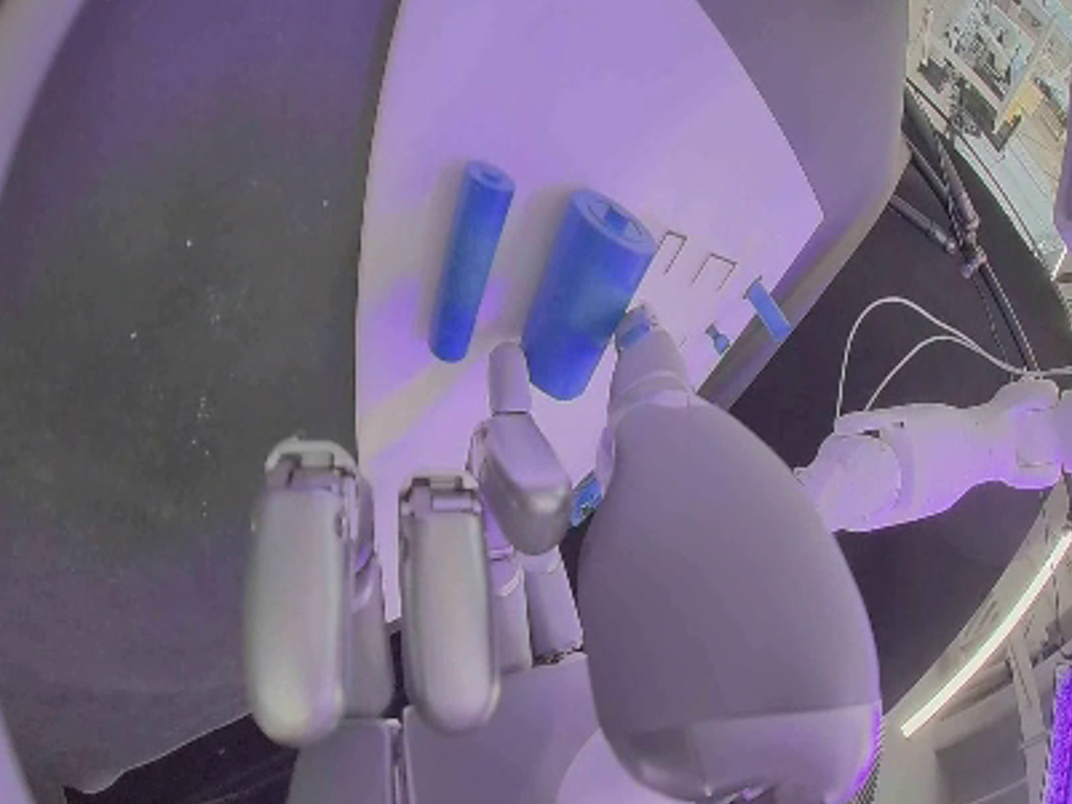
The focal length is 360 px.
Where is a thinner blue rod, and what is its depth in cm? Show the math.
Position in the image: (471, 257)
Edges: (443, 361), (491, 169)
Span in pixels = √((491 − 443)² + (361 − 169)²) = 198 px
True span ≈ 4.9 cm
Depth = focal length × true span / span in pixels = 360 × 4.9 / 198 = 8.9 cm
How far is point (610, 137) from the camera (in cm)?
10.2
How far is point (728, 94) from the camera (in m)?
0.115
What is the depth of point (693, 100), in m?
0.108
